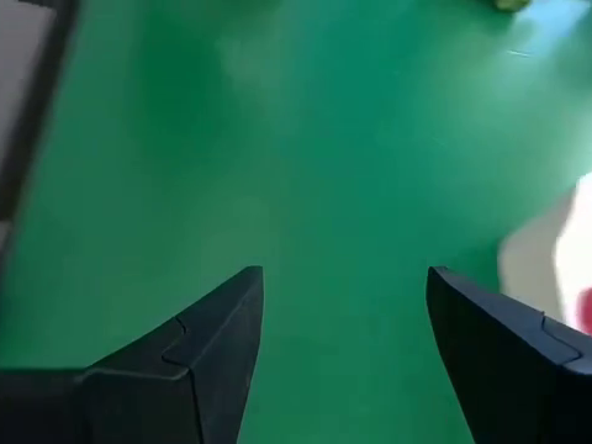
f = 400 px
The spot at pixel <54, 315> appears at a camera distance of 0.221 m.
The depth of the spot at pixel <556, 212> is 0.233 m.
The picture puts the spot at pixel <180, 269> at a depth of 0.242 m.
The camera sees the spot at pixel <5, 37> at a depth of 0.285 m.
